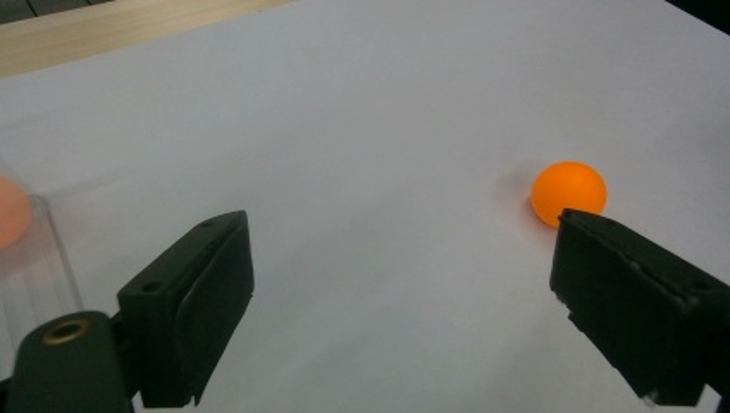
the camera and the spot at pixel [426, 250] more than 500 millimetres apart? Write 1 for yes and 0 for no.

0

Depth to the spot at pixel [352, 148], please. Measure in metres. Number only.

0.249

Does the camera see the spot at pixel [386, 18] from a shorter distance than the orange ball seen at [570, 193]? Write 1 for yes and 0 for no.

0

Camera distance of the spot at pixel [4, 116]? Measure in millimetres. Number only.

229

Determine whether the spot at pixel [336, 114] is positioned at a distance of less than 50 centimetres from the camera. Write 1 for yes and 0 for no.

1

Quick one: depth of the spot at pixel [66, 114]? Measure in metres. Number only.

0.237

